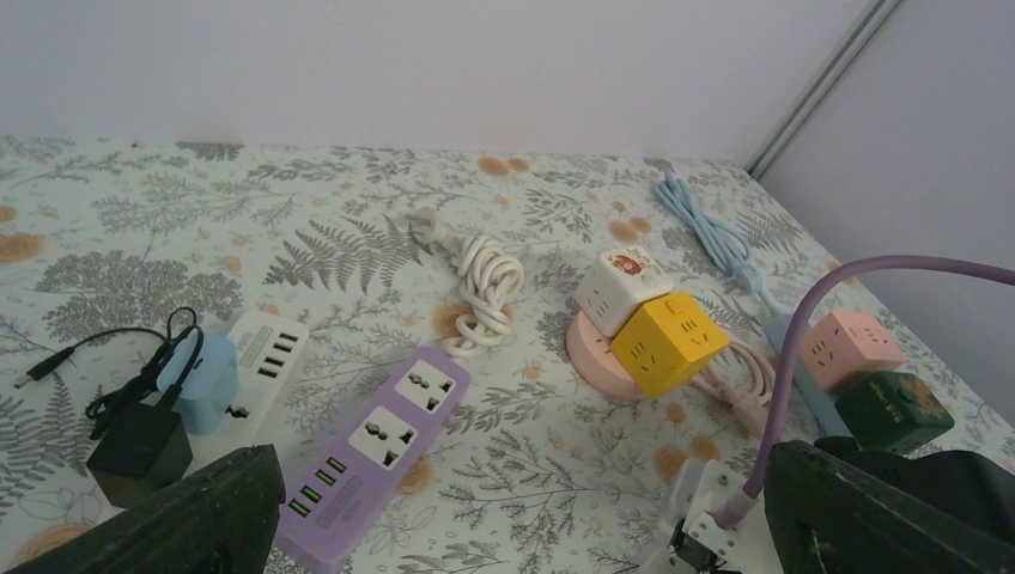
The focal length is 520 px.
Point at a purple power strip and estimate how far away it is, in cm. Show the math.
Pixel: (344, 490)
Opposite edges: (340, 435), (401, 480)
Size in the image = sqrt((401 - 340)**2 + (480 - 435)**2) = 76 px
Real size ~ 4.8 cm
Distance from the camera = focal length * real size / size in the image = 520 * 4.8 / 76 = 32.8 cm
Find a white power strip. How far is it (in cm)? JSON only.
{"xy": [269, 337], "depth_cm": 35.7}
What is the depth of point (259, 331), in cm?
35.7
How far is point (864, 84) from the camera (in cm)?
77.3
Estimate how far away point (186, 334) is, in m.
0.333
